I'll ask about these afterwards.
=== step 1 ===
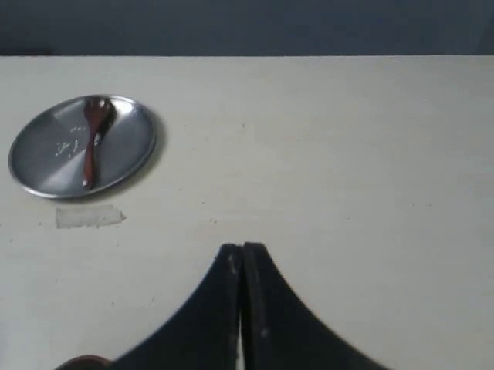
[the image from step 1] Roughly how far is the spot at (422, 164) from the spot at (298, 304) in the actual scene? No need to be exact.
approx. 48 centimeters
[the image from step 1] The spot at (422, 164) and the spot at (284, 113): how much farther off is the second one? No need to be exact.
approx. 8 centimeters
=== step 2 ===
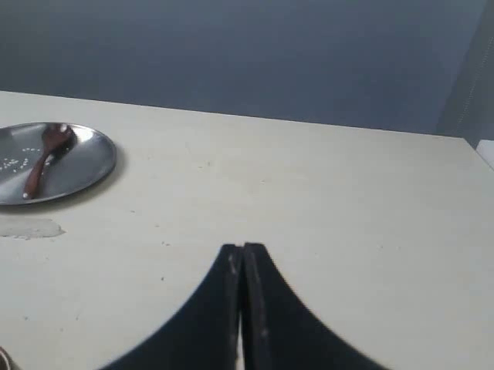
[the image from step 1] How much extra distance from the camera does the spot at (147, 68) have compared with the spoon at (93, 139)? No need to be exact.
approx. 12 centimeters
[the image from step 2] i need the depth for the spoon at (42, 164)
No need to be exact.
approx. 49 centimeters
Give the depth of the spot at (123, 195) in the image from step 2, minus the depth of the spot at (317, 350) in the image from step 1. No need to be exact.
41 centimeters
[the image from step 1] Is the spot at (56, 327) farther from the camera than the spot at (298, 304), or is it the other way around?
the spot at (56, 327)
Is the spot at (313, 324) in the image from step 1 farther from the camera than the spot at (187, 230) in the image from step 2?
no
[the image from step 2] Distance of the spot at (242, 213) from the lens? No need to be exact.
approx. 46 centimeters
